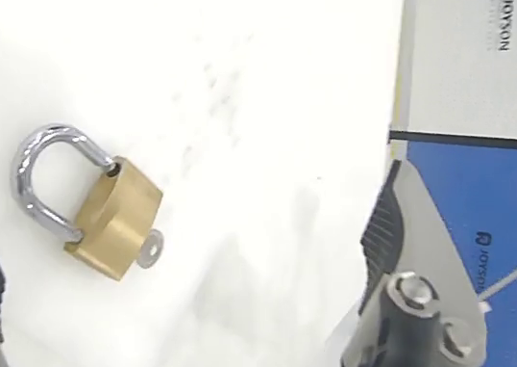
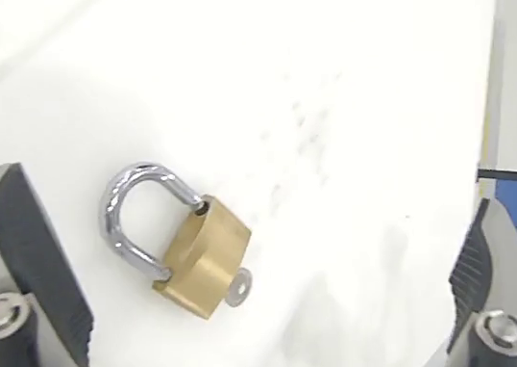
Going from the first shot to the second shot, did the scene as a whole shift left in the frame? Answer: no
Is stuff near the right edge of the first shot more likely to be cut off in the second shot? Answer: yes
